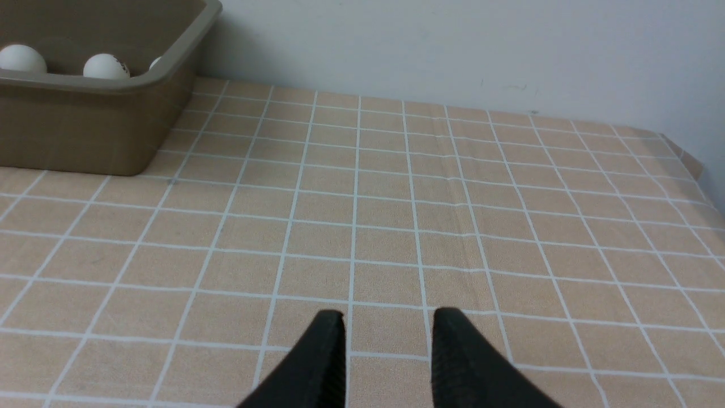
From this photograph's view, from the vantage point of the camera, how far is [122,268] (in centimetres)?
32.8

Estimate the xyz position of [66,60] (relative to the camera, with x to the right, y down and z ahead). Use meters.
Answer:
(-0.310, -0.154, 0.521)

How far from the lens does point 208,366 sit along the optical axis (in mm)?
278

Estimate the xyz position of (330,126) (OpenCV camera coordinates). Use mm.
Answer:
(-43, -87, 512)

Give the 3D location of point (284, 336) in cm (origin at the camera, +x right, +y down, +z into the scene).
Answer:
(-5.2, 7.2, 30.0)

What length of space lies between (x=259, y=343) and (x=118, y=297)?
0.09 m

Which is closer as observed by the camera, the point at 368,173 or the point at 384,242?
the point at 384,242

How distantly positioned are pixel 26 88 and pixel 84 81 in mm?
41

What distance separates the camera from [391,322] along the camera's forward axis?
0.32 metres

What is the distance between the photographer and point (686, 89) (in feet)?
1.85

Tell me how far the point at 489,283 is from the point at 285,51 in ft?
1.13

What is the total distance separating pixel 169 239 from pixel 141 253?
20 millimetres

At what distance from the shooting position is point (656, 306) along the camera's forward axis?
0.36 m

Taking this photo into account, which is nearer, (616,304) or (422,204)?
(616,304)

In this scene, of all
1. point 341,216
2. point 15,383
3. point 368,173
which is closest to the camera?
point 15,383

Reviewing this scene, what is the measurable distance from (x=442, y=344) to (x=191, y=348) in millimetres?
222

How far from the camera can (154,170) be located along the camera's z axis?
0.42 meters

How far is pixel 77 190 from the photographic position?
1.268 ft

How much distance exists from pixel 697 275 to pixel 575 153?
0.17 meters

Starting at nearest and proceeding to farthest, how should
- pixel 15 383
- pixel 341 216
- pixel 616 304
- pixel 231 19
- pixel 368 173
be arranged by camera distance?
pixel 15 383
pixel 616 304
pixel 341 216
pixel 368 173
pixel 231 19

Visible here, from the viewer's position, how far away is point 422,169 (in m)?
0.47

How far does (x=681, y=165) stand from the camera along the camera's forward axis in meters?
0.53

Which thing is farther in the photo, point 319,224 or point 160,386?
point 319,224
